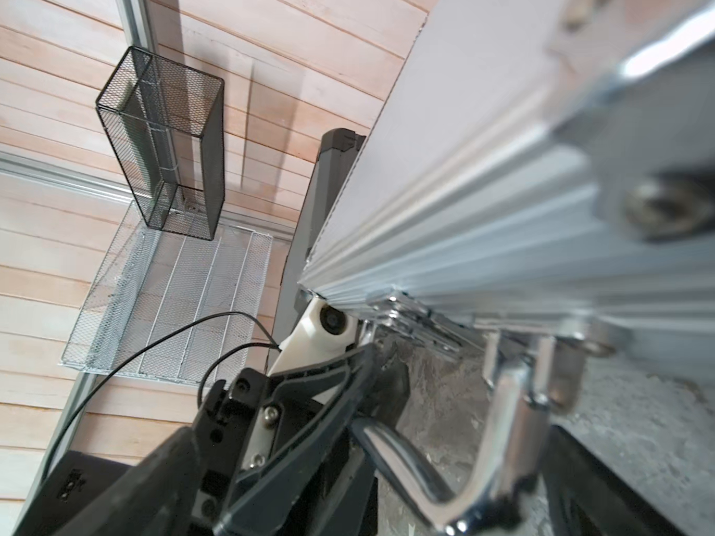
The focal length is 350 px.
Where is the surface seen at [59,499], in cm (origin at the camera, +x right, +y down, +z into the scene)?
(-14.2, 10.3, 17.9)

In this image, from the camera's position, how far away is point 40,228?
0.807m

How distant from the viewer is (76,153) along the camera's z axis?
777 millimetres

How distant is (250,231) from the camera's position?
0.864 meters

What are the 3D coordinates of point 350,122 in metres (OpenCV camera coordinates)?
(-0.012, -0.246, 0.619)

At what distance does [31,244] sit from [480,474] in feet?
3.398

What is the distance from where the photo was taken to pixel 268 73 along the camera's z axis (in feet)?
1.806

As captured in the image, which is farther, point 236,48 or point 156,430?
point 156,430

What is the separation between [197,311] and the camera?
774 mm

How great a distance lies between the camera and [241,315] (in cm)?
79.7

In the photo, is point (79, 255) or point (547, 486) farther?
point (79, 255)

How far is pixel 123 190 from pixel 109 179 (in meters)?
0.037

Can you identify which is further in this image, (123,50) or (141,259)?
(141,259)

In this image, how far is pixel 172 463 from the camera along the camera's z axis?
0.263 ft

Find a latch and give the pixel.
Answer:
(406, 319)

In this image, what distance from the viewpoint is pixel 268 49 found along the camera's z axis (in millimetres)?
516

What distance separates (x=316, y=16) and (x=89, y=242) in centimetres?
71.6
